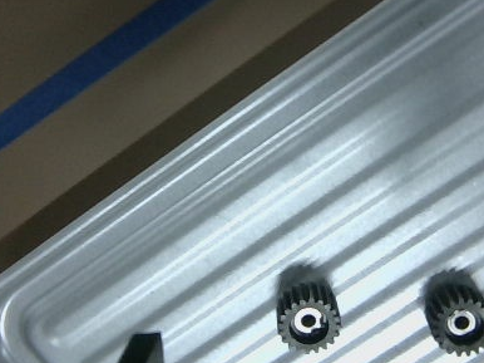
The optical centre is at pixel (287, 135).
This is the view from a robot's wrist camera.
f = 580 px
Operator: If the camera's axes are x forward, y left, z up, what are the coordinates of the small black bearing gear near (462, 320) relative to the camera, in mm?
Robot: (199, -60, -63)
